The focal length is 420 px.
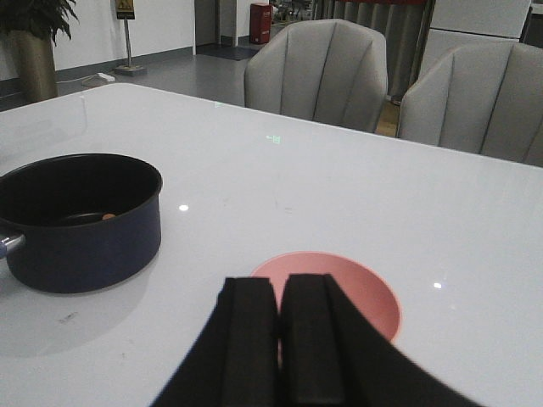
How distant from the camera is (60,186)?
1.664ft

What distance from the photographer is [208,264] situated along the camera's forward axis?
1.568ft

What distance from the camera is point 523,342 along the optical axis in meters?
0.405

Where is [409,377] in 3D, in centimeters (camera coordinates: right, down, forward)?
(2.4, 3.1, 7.1)

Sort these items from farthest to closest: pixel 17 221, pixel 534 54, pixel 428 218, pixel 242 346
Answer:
pixel 534 54
pixel 428 218
pixel 17 221
pixel 242 346

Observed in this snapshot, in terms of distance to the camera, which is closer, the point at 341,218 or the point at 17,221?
the point at 17,221

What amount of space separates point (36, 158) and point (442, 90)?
1.035 metres

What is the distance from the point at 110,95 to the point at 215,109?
0.267 metres

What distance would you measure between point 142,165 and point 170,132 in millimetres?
337

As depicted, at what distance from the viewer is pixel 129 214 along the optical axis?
1.326ft

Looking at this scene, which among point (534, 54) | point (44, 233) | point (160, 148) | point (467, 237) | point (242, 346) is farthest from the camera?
point (534, 54)

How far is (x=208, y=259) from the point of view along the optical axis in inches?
19.12

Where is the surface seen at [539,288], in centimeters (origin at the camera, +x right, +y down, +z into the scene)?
(30.7, 10.8, 47.9)

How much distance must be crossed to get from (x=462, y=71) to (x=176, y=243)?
3.380 feet

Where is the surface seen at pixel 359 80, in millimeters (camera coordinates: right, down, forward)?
(280, -350, 1300)

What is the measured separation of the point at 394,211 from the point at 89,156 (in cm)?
42.2

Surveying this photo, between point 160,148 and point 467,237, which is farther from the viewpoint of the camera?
point 160,148

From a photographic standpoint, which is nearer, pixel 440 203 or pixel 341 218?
pixel 341 218

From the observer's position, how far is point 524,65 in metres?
1.145

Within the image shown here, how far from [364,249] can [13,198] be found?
0.406 meters

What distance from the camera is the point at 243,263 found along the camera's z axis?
48.5 centimetres

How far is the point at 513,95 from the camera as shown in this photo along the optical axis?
1.157 m

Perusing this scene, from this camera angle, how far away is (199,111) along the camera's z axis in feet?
3.183
